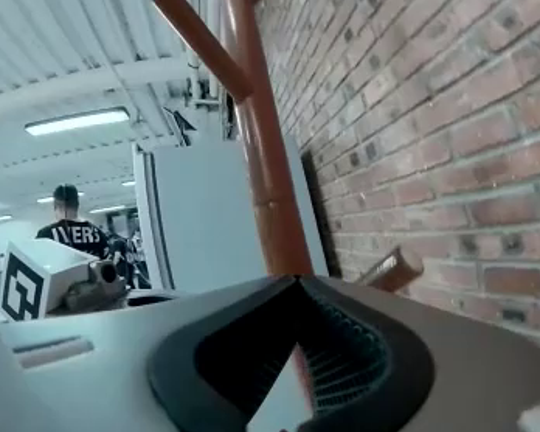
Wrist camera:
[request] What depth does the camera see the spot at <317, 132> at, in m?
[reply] 0.759 metres
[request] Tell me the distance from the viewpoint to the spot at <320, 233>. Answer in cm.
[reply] 95.8 centimetres
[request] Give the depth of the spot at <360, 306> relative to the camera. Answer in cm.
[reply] 8.3 centimetres
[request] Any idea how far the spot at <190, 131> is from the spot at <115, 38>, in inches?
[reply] 43.9 inches
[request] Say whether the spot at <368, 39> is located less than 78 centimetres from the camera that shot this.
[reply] yes
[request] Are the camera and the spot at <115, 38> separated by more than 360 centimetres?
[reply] no
